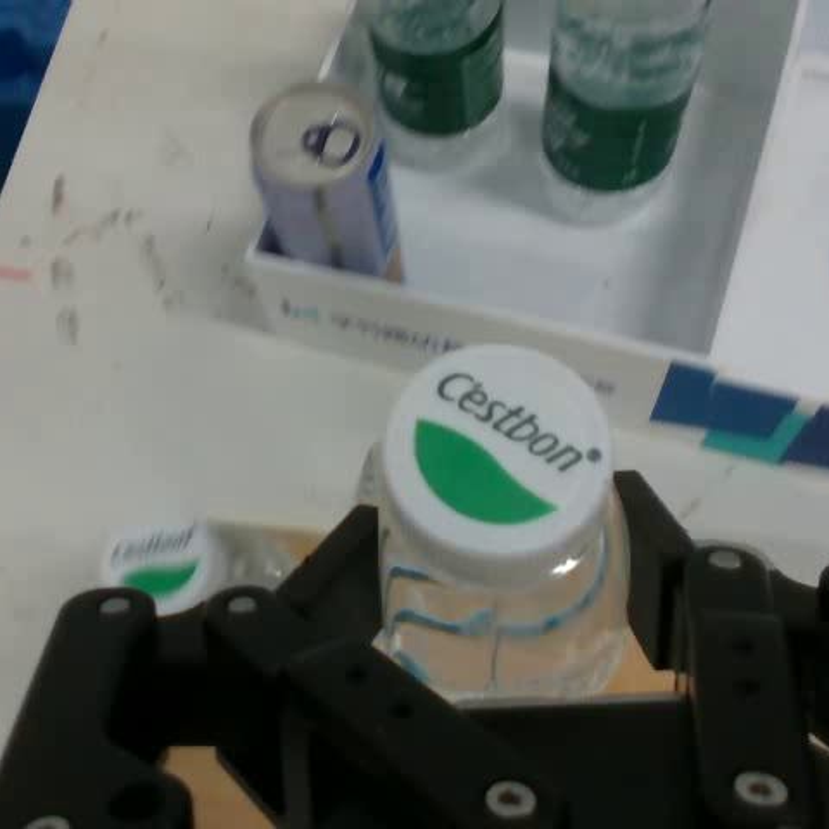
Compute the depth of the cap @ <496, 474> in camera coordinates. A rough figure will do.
16 centimeters, roughly.
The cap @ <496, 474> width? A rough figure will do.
Probably around 3 centimeters.
